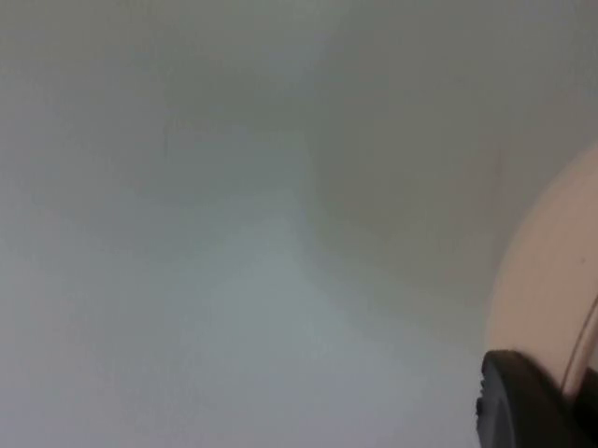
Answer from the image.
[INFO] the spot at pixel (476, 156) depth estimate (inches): 8
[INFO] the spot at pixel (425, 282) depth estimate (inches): 8
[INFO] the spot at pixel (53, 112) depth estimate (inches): 7
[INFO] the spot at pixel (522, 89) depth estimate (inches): 8
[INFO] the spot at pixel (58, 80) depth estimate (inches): 7
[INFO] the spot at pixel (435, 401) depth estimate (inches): 9
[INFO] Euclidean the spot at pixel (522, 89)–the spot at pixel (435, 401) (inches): 5
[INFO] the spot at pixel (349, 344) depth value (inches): 8
